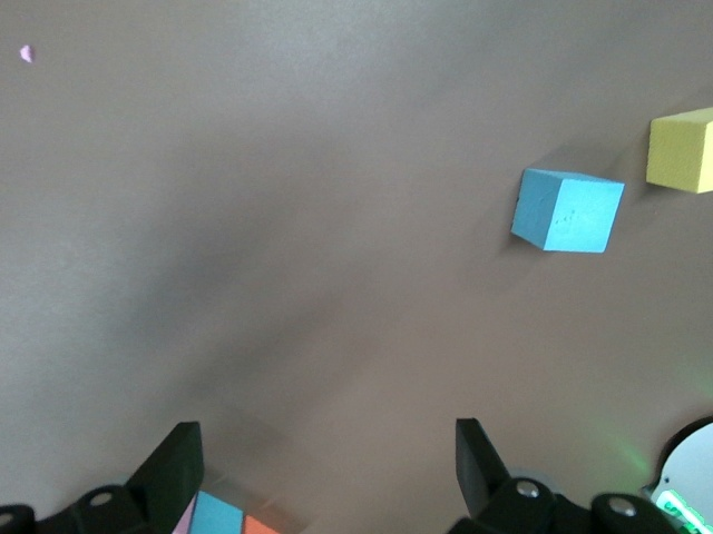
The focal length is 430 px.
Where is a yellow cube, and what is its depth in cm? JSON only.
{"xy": [682, 150], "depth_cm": 37.3}
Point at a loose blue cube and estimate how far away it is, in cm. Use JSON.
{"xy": [568, 210], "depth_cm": 35.5}
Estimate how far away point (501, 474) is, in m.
0.115
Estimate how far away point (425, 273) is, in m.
0.417
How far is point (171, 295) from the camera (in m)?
0.384
